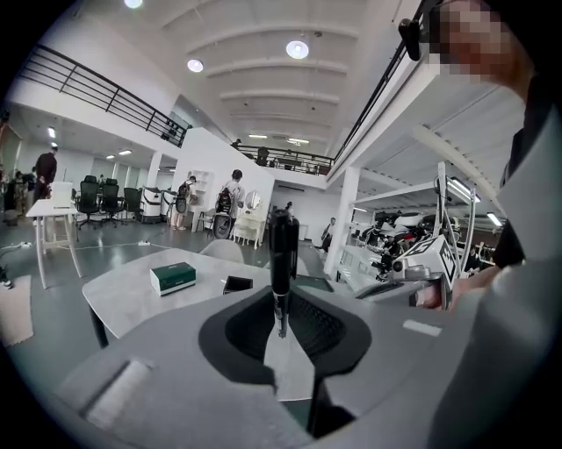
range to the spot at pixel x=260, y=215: 3.89 m
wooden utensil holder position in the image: not in frame
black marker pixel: x=282, y=250
